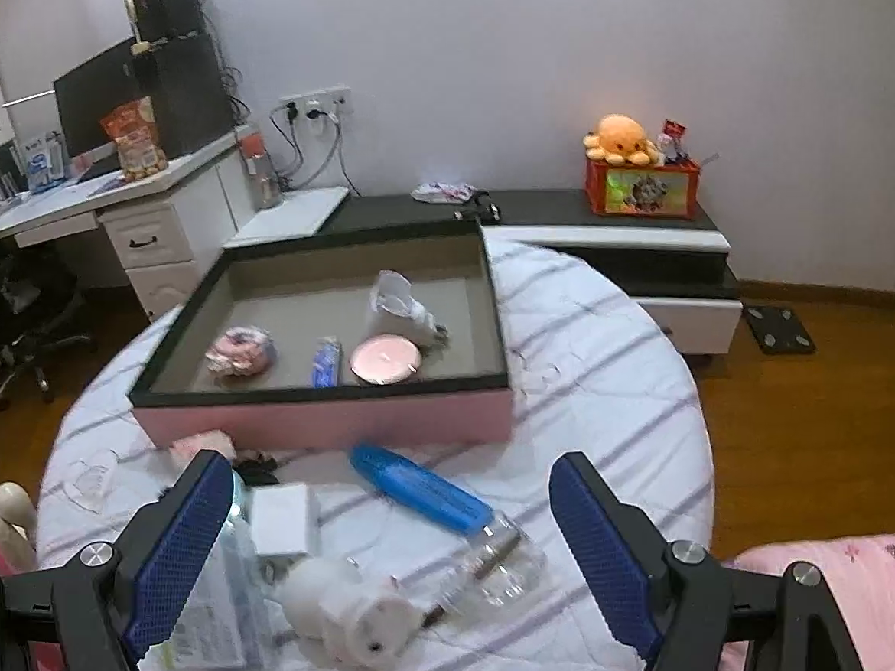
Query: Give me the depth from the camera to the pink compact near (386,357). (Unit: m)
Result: 0.308 meters
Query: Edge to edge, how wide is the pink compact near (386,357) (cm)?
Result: 4.7 centimeters
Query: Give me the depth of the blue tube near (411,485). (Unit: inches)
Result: 10.8 inches
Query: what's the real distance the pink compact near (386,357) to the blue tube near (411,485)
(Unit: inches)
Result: 3.3 inches
